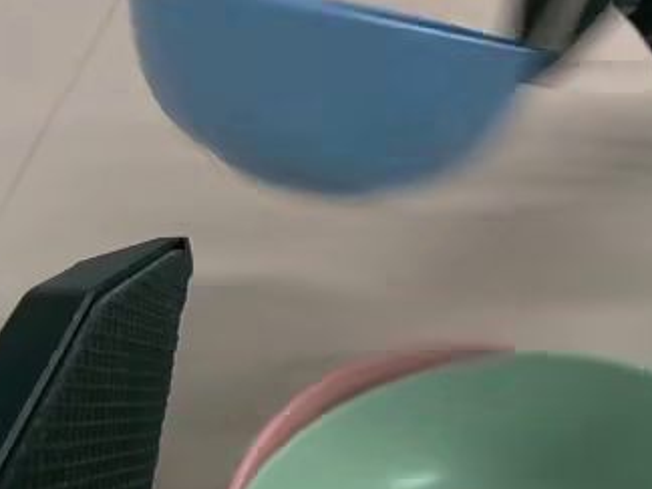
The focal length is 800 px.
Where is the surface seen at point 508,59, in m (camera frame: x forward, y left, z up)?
(0.212, -0.050, 0.051)

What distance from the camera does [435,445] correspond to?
0.824 feet

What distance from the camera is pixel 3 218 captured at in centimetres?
41.5

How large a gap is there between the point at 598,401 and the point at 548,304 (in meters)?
0.11

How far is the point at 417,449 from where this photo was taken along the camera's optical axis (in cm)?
25.1

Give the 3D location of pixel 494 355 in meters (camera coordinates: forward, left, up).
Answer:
(0.245, -0.052, -0.034)

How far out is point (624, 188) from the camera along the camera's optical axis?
15.73 inches

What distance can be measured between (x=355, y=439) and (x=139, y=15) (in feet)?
0.46

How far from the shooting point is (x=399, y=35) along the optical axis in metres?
0.19

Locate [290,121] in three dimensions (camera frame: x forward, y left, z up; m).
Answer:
(0.205, 0.009, 0.032)

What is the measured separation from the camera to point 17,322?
7.5 cm

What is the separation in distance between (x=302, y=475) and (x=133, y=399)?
0.536 feet

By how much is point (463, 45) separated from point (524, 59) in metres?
0.03

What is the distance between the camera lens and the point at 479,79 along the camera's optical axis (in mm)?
210

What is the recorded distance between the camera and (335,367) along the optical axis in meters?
0.32

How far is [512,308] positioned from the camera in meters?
0.34
